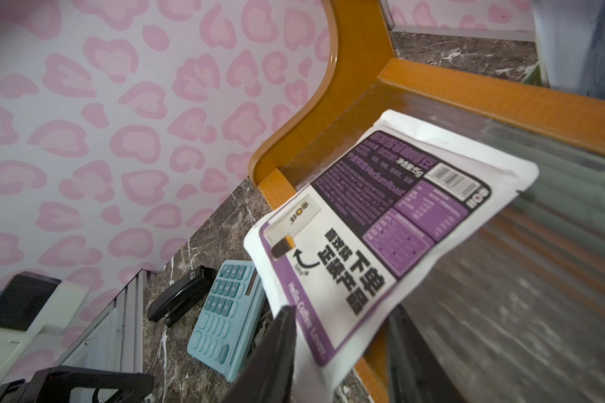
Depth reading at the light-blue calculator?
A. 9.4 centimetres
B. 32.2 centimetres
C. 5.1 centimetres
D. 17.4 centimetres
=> B.
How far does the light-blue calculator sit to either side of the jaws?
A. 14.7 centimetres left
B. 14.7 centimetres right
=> A.
